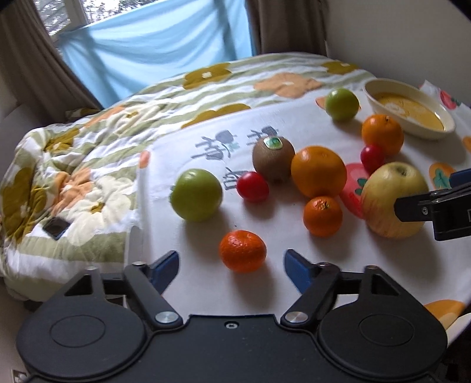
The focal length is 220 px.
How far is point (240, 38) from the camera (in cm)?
127.0
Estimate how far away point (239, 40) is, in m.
1.28
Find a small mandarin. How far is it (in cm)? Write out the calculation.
Location: (242, 250)
Endpoints: (218, 251), (266, 251)
Size in the image = 266 - 218 = 48 px
Actual size ≈ 3.9 cm
Distance = focal length × actual size / size in the image = 220 × 3.9 / 48 = 17.9 cm
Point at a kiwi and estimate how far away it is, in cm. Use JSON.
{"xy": [273, 159], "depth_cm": 22.5}
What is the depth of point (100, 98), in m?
1.28
